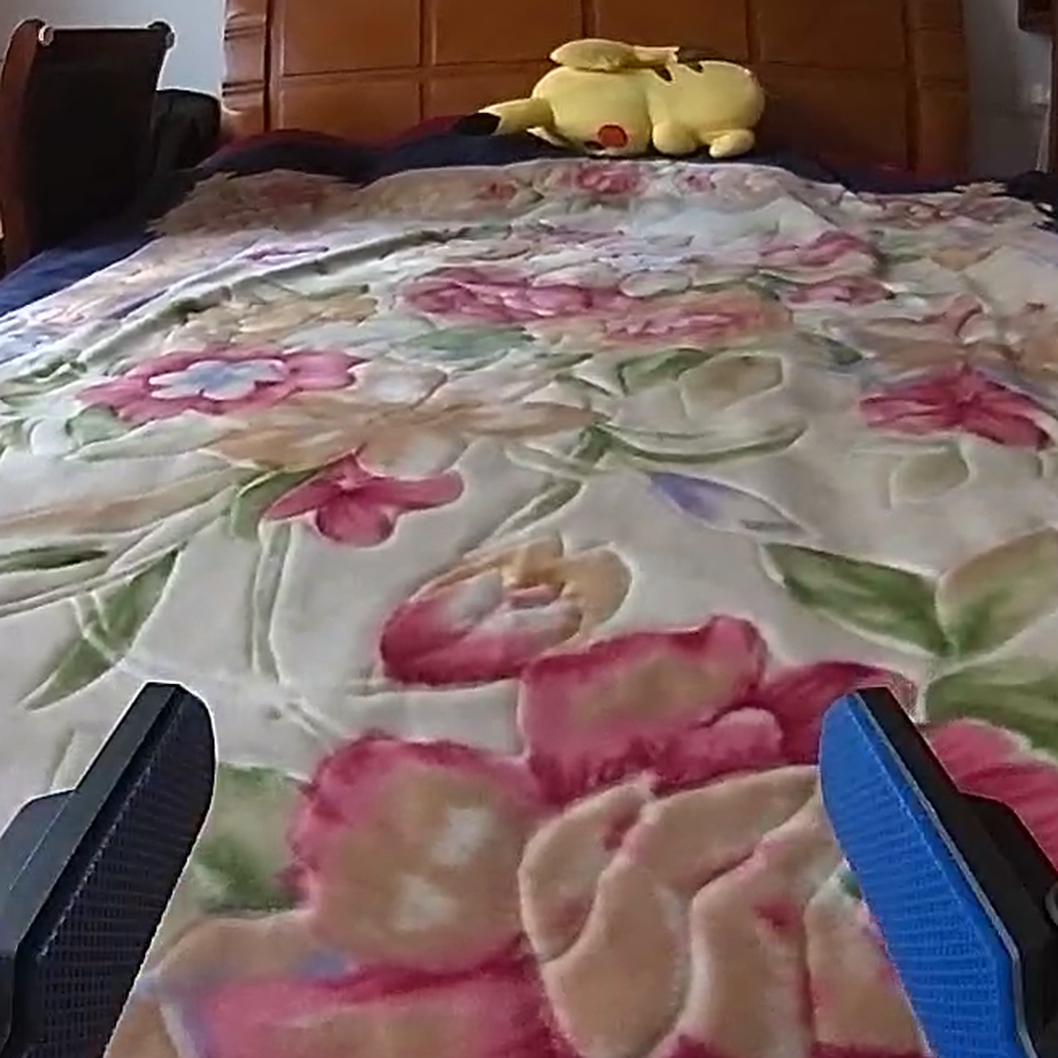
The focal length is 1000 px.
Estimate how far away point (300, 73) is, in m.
1.800
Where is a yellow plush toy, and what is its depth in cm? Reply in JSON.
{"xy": [618, 95], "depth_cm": 154.0}
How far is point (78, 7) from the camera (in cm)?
191.4
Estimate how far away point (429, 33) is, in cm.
175.6
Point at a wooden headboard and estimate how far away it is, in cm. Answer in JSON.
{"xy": [384, 29], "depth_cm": 176.5}
